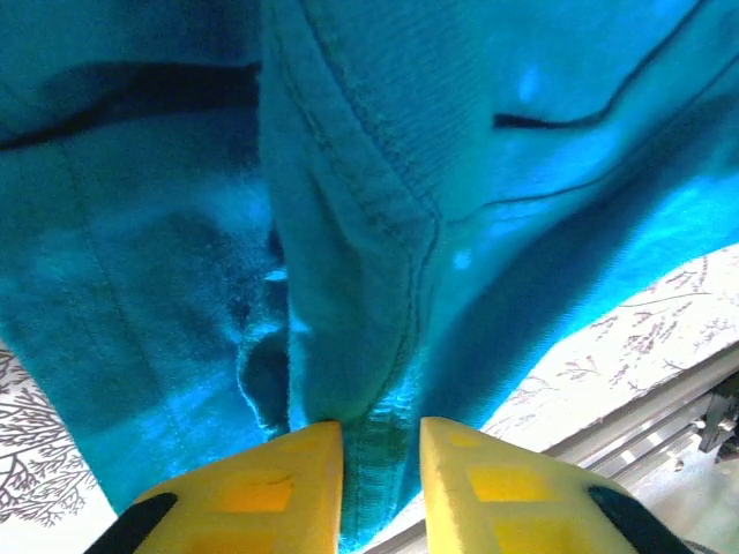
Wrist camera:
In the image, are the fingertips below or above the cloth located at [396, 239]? Below.
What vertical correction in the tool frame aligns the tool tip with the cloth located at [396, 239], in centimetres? Up: 4.3 cm.
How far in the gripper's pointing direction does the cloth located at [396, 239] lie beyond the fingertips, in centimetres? About 0.5 cm.
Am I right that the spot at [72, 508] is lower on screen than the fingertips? Yes.
